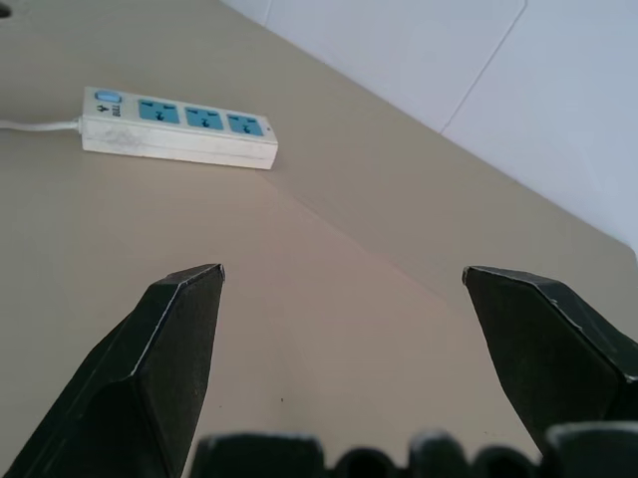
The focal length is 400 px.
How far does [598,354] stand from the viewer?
0.199 ft

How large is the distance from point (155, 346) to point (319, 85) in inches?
26.93

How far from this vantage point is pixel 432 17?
0.59 metres

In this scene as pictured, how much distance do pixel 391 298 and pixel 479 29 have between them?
0.45 m

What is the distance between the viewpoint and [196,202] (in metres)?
0.35

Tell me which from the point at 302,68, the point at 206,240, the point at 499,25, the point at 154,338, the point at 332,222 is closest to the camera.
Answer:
the point at 154,338

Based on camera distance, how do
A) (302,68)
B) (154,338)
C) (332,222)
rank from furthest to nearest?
(302,68) > (332,222) > (154,338)

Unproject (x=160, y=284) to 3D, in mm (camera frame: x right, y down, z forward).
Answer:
(-30, 9, 77)

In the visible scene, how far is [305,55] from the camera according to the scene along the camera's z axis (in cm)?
73.3

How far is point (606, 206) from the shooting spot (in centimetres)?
60.5

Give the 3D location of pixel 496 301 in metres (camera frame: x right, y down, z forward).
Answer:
(0.041, 0.014, 0.087)

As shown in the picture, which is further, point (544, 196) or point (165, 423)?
point (544, 196)

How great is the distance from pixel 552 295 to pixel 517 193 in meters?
0.65

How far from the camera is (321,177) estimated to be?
464 millimetres

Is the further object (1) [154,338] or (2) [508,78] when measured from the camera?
(2) [508,78]

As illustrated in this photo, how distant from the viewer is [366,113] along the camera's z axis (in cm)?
66.7

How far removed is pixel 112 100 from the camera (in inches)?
13.63

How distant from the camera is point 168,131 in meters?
0.35

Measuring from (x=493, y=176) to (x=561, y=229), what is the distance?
13.5 cm

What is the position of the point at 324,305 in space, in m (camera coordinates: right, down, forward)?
(0.009, 0.056, 0.326)

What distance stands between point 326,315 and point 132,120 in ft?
0.77

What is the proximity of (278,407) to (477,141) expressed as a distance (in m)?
0.56
